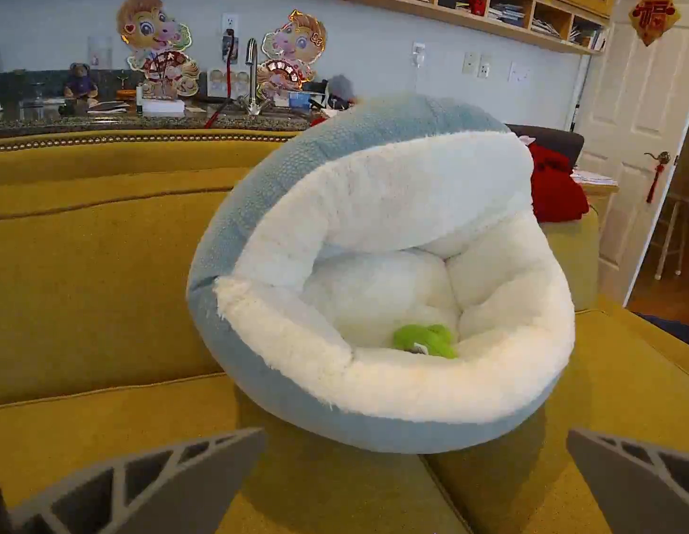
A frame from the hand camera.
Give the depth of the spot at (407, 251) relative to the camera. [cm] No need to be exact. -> roughly 69 centimeters
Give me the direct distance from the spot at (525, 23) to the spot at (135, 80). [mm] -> roughly 1732 millimeters
